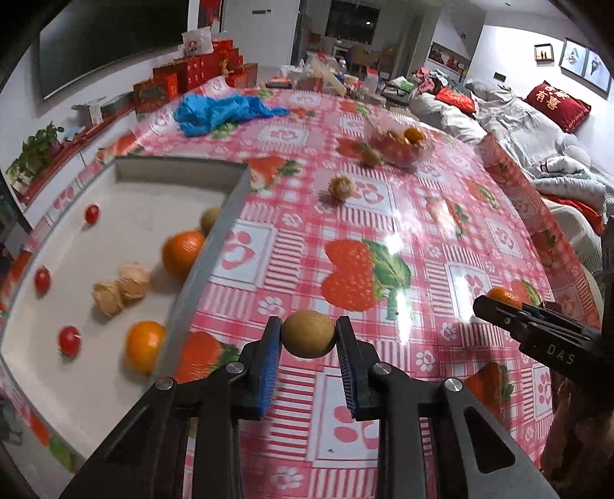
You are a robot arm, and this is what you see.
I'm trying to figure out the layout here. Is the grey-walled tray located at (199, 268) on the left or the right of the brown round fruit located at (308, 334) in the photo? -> left
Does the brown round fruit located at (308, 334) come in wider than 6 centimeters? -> no
